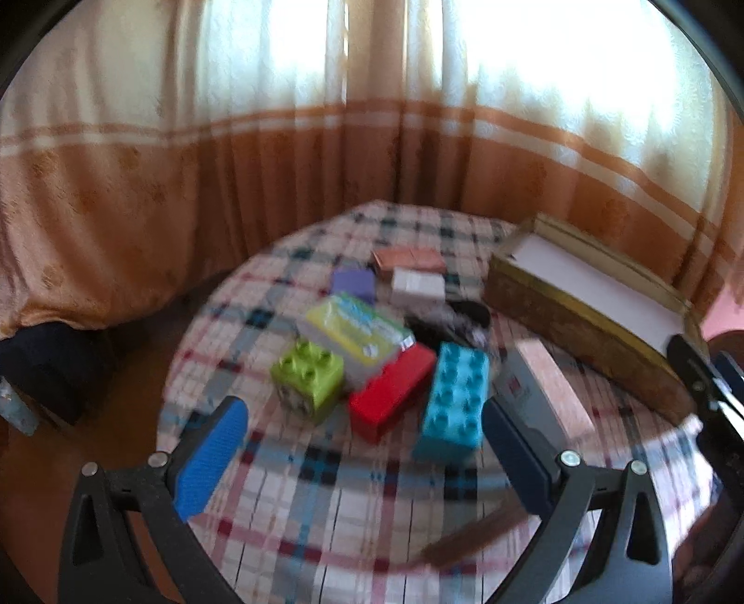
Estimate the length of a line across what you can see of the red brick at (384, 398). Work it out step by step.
Real span ≈ 7.0 cm
Endpoints: (352, 430), (434, 351)
Apparent span = √((434 - 352)² + (430 - 351)²) = 114 px
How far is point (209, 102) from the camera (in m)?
0.716
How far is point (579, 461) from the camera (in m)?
0.057
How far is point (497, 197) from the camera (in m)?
0.503
